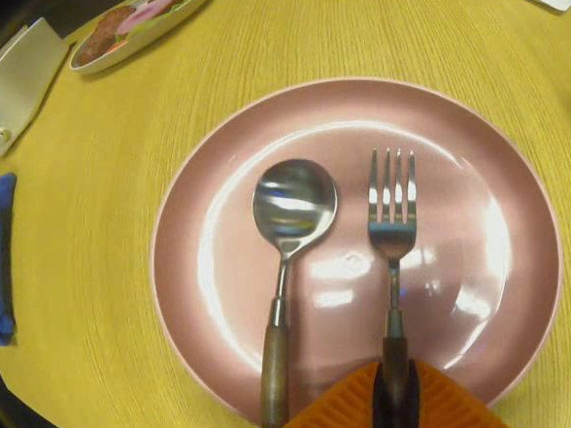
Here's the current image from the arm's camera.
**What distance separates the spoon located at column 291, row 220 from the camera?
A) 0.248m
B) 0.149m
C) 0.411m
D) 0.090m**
B

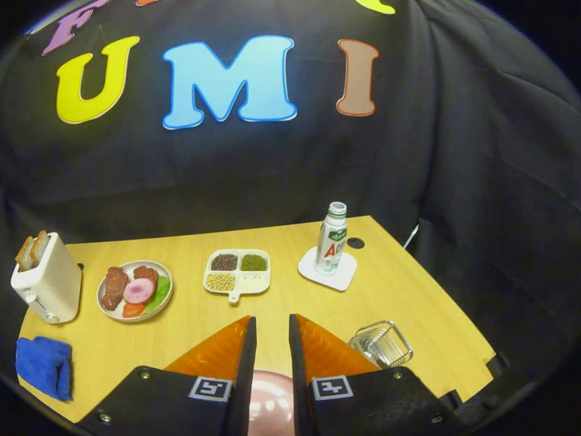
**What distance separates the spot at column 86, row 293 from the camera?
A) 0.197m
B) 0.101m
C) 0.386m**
C

